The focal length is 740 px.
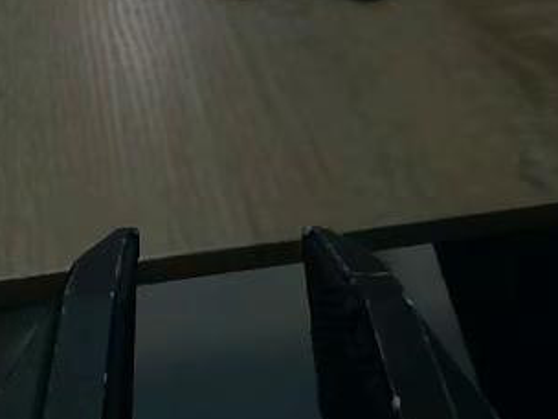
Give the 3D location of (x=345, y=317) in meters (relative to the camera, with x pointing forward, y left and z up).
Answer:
(0.091, -0.008, -0.013)

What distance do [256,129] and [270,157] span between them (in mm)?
13

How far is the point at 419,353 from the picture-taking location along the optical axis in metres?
0.081

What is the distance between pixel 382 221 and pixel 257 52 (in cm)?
8.4

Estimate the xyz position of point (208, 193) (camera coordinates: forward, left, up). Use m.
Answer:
(0.202, 0.020, 0.004)

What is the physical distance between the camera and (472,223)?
0.659 ft

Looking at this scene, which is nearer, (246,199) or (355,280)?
(355,280)

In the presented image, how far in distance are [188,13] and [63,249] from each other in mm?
115

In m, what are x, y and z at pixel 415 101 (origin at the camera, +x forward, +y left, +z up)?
(0.233, -0.041, 0.033)

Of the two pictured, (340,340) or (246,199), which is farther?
(246,199)

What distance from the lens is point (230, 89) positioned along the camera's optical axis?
23.6cm

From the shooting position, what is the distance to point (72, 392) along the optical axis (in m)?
0.070

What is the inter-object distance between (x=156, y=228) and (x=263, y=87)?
6.8 cm

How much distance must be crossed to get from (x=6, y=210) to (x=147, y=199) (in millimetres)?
39

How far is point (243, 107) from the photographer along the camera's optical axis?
229mm

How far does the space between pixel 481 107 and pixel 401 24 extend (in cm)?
4.8

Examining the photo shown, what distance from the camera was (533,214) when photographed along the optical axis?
20.3cm

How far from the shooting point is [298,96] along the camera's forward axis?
0.234 metres

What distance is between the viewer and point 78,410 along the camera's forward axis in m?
0.068

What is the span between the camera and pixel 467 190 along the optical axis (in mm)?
206
